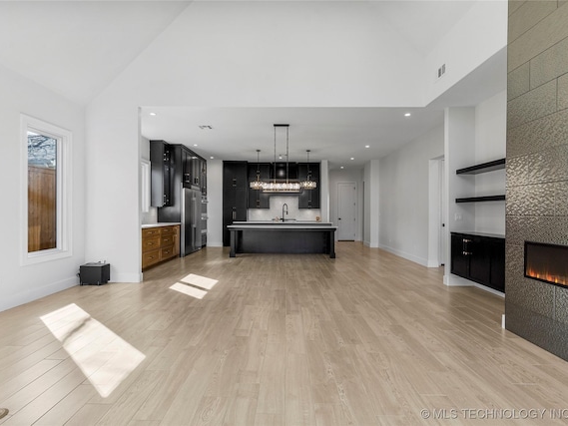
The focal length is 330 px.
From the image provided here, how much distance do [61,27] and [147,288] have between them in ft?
11.4

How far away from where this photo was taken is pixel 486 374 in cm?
223

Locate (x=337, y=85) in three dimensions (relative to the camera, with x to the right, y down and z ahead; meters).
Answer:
(0.84, -1.99, 5.11)

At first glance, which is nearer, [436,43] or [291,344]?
[291,344]

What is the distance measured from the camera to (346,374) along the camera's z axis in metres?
2.21

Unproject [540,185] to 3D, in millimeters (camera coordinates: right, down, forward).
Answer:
(2181, -237, 2786)

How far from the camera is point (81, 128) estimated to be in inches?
203

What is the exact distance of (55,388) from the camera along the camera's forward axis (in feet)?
6.69

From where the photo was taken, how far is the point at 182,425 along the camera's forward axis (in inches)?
65.9

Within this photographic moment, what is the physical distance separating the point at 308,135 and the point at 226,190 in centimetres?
441

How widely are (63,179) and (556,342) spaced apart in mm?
6040

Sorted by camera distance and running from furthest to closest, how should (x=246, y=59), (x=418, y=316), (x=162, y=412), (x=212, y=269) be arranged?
1. (x=212, y=269)
2. (x=246, y=59)
3. (x=418, y=316)
4. (x=162, y=412)

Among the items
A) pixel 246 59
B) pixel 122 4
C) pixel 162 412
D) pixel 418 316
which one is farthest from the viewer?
pixel 246 59

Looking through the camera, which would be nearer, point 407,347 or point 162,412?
point 162,412

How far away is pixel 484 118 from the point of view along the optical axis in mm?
4876

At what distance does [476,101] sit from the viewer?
4879 mm

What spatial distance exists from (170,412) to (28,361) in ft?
4.66

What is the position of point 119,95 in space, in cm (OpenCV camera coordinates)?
(-262, -187, 520)

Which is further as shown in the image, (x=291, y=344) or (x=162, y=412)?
(x=291, y=344)

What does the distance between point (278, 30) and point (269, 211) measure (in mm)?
6778

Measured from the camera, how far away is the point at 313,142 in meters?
7.74

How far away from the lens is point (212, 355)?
250cm

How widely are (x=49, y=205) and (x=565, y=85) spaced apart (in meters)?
5.95
